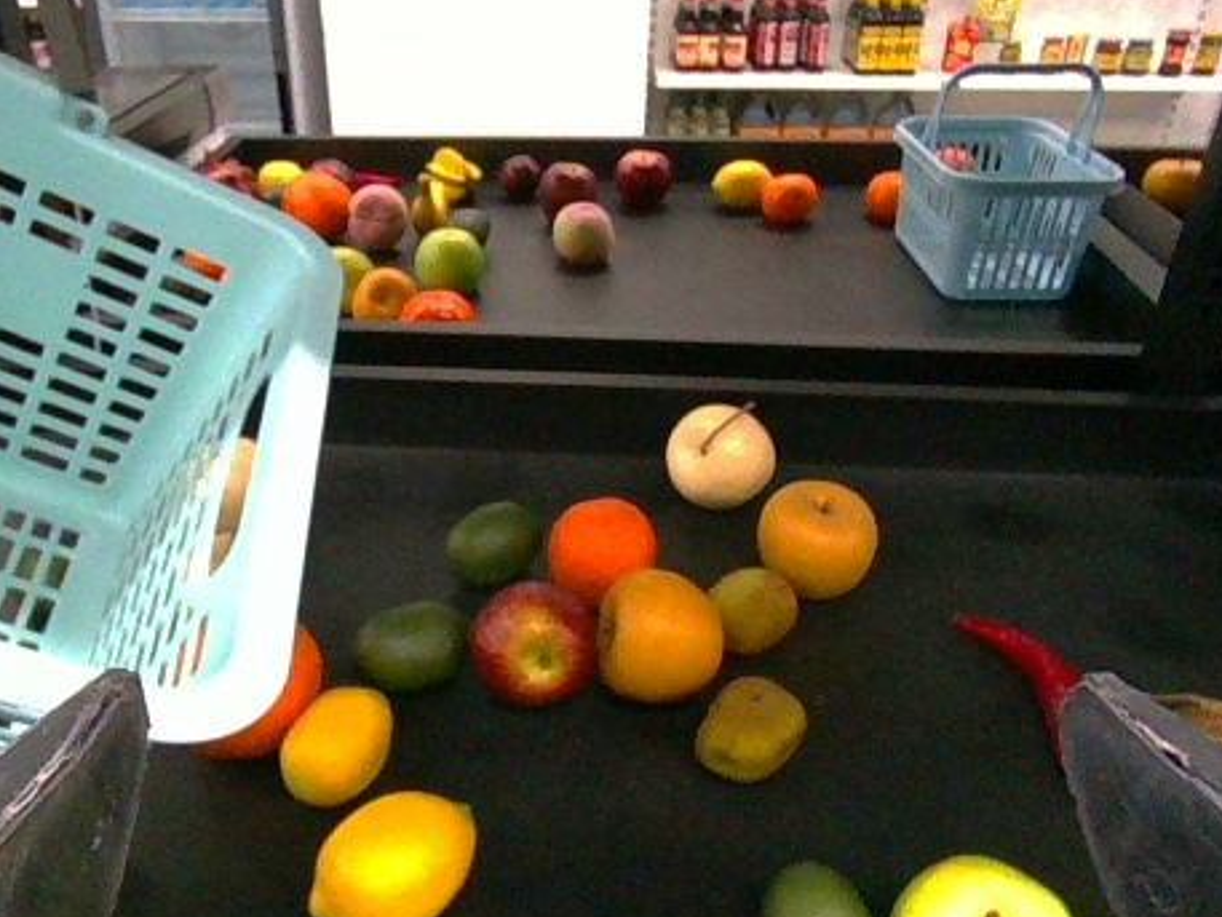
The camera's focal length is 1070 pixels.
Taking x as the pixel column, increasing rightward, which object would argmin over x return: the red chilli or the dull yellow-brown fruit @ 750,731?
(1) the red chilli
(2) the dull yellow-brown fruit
2
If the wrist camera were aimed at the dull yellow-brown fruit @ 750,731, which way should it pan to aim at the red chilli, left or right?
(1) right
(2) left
1
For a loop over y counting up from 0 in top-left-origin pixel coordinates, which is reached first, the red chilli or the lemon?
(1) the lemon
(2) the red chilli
2
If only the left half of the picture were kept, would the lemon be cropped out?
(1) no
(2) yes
1
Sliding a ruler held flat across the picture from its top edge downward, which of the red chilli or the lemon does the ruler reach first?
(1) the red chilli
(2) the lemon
1
